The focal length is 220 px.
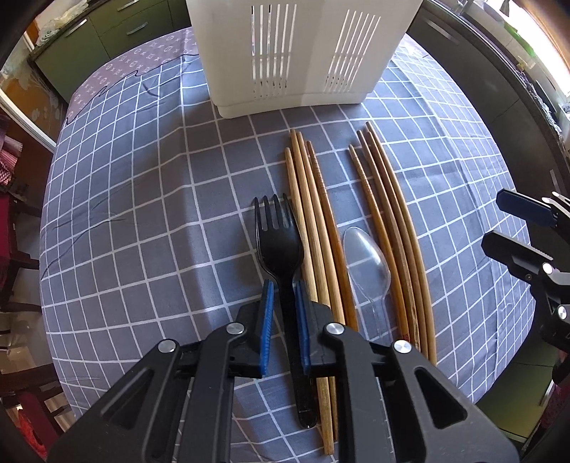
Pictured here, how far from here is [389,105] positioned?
173 millimetres

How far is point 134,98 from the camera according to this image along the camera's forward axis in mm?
159

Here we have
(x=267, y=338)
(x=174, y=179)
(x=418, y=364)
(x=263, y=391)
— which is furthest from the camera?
(x=174, y=179)

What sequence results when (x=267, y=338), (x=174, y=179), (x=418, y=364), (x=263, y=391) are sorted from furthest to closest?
(x=174, y=179) → (x=263, y=391) → (x=267, y=338) → (x=418, y=364)

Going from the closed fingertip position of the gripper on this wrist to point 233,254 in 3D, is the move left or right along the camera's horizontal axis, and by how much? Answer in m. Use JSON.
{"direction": "left", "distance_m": 0.031}

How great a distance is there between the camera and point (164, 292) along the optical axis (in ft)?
0.41

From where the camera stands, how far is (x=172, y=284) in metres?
0.13

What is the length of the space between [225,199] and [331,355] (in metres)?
0.11

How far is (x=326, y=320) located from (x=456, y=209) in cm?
16.8

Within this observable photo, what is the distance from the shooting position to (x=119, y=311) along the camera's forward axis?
0.392 feet

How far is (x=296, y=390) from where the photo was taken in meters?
0.11

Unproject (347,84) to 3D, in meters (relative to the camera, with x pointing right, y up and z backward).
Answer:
(0.050, 0.117, -0.139)

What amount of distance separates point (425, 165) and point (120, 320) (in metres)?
0.28

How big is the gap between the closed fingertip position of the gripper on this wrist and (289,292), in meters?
0.008

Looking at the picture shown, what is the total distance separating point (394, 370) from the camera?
2.25 inches

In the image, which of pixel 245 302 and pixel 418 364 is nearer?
pixel 418 364

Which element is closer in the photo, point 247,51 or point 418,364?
point 418,364

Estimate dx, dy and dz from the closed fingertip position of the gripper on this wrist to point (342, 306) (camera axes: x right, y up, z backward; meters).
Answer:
(0.038, -0.012, -0.001)

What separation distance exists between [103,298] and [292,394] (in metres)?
0.15

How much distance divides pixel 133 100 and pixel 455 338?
1.271 feet

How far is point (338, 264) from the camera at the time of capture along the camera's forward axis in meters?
0.14

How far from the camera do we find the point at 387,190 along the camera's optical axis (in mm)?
150

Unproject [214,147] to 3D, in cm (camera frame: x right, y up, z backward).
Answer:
(-5.1, 6.4, -14.9)

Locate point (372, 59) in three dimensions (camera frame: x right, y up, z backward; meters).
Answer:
(0.065, 0.126, -0.112)

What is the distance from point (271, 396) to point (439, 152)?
254 millimetres

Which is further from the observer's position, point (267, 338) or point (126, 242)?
point (126, 242)

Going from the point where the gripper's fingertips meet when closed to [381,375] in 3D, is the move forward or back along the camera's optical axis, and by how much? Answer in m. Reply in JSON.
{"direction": "back", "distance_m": 0.067}
